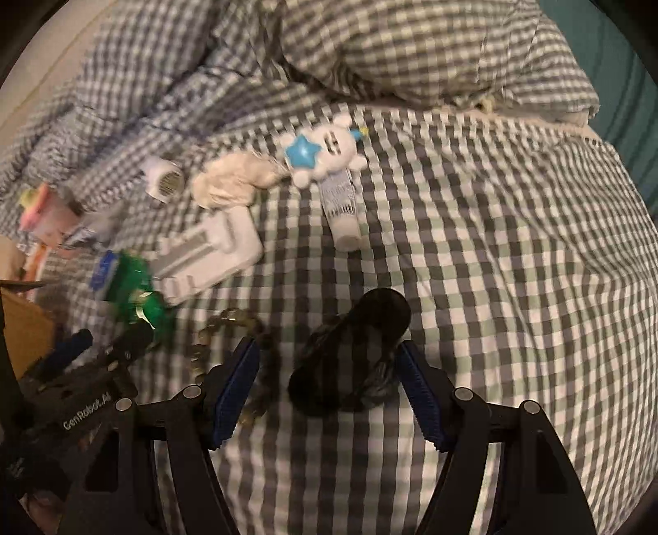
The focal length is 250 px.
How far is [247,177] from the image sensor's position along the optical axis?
0.191m

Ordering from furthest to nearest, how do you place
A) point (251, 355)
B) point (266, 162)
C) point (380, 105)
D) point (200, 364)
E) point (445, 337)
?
1. point (380, 105)
2. point (266, 162)
3. point (200, 364)
4. point (445, 337)
5. point (251, 355)

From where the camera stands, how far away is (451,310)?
5.75 inches

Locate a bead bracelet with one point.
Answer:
[228,321]

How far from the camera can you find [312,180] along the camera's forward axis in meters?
0.205

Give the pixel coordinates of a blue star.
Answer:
(302, 152)

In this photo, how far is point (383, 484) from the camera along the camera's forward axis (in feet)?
0.374

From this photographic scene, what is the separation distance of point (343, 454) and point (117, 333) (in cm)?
23.5

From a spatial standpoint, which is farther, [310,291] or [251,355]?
[310,291]

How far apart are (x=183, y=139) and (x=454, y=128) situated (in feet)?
1.152

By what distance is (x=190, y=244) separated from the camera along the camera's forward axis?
7.58 inches

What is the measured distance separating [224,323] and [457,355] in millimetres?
160

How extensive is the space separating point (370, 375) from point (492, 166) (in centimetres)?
22.2

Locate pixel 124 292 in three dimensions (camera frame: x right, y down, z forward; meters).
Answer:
(-0.177, 0.014, 0.167)

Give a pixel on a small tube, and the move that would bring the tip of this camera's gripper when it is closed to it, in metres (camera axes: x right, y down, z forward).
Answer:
(341, 206), offset (0.009, -0.089, 0.058)

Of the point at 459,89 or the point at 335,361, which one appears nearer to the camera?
the point at 335,361

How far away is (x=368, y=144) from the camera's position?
218mm

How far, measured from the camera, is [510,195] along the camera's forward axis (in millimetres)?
180

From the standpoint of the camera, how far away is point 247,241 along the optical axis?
0.195 meters

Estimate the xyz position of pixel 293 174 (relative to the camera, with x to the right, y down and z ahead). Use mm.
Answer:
(-29, -84, 197)
